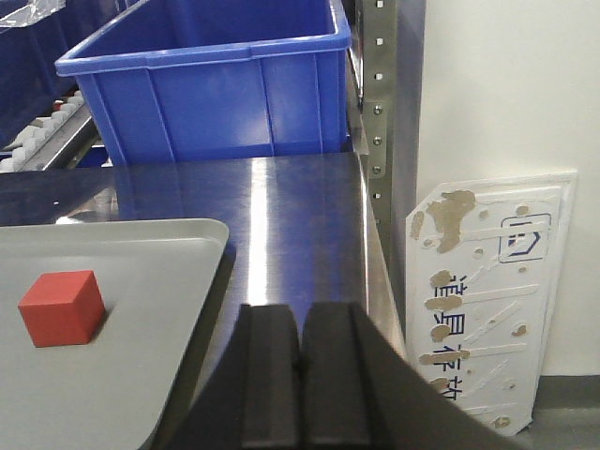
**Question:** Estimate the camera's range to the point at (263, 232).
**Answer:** 16.8 inches from the camera.

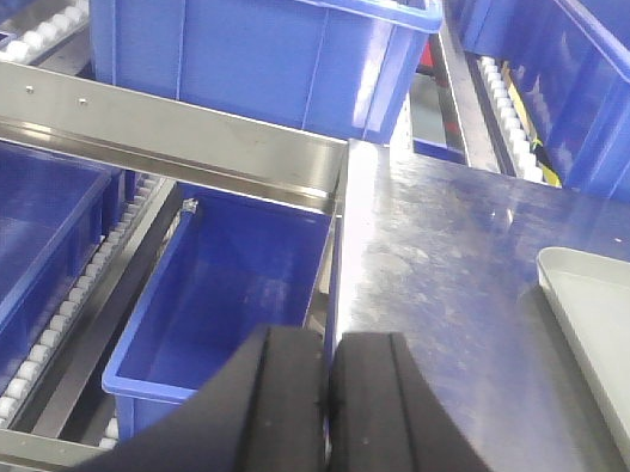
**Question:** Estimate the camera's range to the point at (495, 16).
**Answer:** 37.8 inches from the camera.

